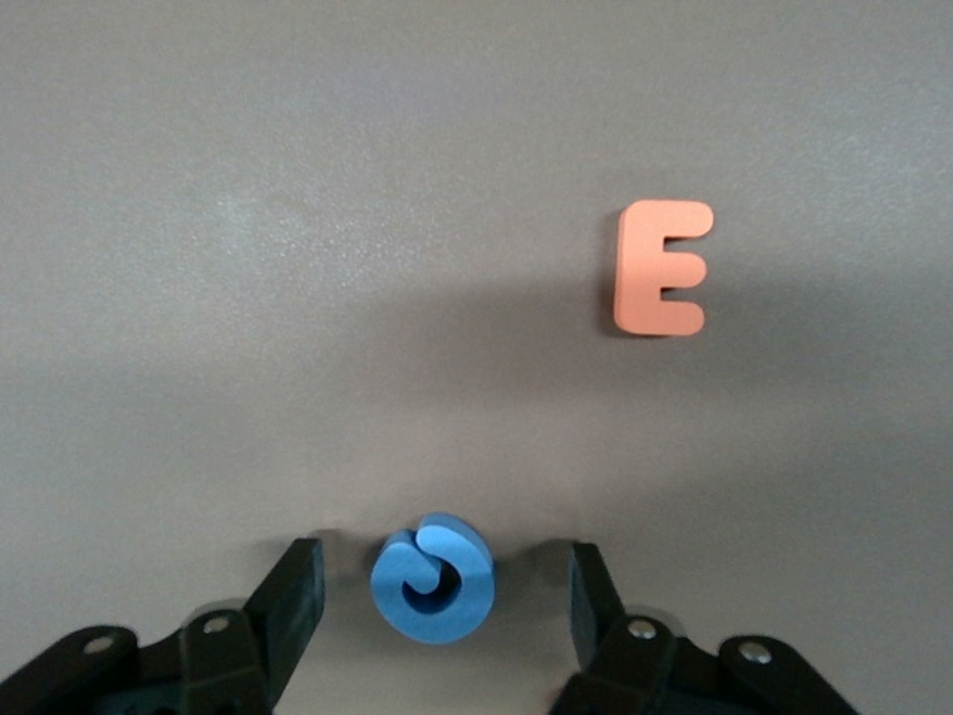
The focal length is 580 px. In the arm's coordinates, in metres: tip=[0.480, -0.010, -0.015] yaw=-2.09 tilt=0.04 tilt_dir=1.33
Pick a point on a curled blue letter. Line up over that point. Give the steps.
Curled blue letter: pixel (432, 577)
Where the gripper would land: (444, 582)
Offset right in the picture ≈ -0.002 m
Offset up in the picture ≈ 0.007 m
Picture right, in the arm's axes = (cos(yaw), sin(yaw)) = (cos(-2.09), sin(-2.09)) = (-0.496, -0.868)
Picture up, in the arm's axes = (-sin(yaw), cos(yaw)) = (0.868, -0.496)
Move = offset right × picture right + offset up × picture up = -0.002 × (-0.496, -0.868) + 0.007 × (0.868, -0.496) = (0.007, -0.002) m
New position = tip + move = (0.480, -0.010) + (0.007, -0.002) = (0.487, -0.012) m
Distance to move = √(0.007² + (-0.002)²) = 0.007 m
Lined up before moving (within 0.02 m)? 0.007 < 0.02, so yes
